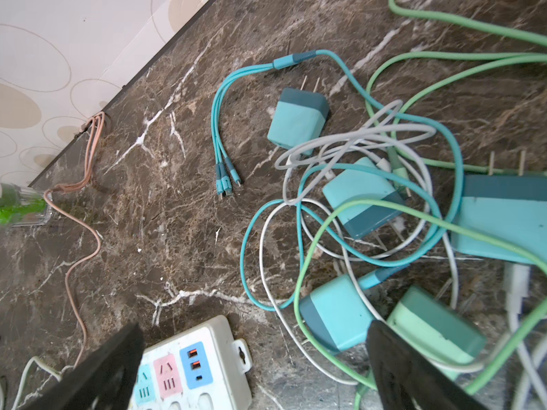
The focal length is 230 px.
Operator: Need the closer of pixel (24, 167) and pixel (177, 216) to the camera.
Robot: pixel (177, 216)
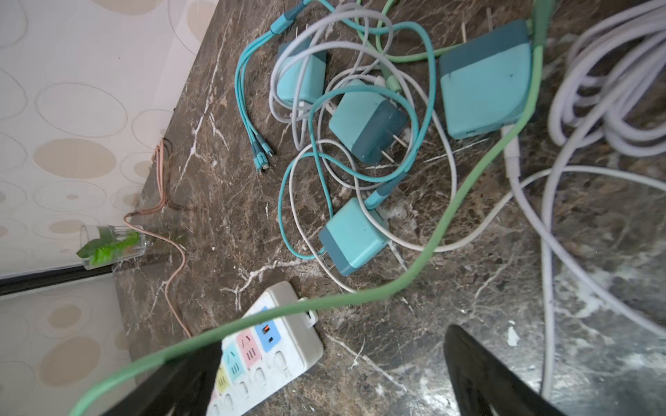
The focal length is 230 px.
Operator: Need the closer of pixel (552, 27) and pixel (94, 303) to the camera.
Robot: pixel (552, 27)
